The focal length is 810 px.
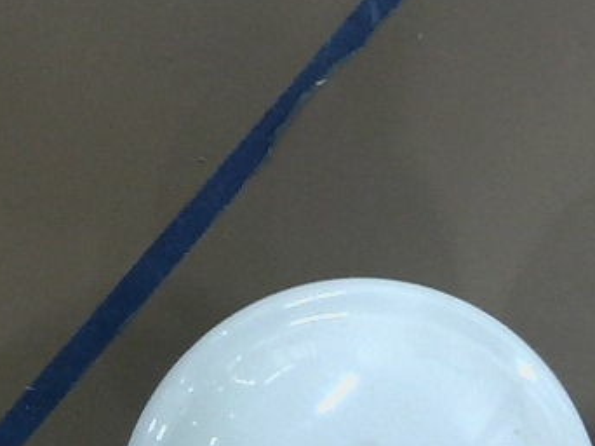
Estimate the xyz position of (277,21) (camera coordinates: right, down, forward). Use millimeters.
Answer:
(-7, -68, 270)

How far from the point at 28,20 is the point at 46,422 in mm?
131

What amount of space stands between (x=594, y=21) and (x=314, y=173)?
110 millimetres

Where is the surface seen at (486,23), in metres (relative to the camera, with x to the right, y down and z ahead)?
(0.064, -0.068, 0.273)

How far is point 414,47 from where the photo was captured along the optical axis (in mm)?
271

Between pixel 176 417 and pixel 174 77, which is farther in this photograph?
pixel 174 77

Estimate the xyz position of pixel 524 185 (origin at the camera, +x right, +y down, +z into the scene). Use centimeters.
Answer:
(7.7, -1.3, 27.3)

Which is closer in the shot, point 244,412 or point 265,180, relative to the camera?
point 244,412

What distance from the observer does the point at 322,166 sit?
27.0 cm

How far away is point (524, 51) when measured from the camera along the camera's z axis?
273 mm

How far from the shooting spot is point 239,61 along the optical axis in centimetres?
26.9

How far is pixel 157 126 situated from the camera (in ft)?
0.878

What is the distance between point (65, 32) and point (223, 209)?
7.9cm

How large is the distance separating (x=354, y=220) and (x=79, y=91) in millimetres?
100

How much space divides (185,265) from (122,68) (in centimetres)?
6.8

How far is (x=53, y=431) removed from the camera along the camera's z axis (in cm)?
26.4

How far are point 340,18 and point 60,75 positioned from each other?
0.311 feet

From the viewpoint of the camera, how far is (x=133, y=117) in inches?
10.53

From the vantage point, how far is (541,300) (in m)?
0.273

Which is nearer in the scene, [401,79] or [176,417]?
[176,417]

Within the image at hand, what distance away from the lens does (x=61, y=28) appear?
0.268 metres
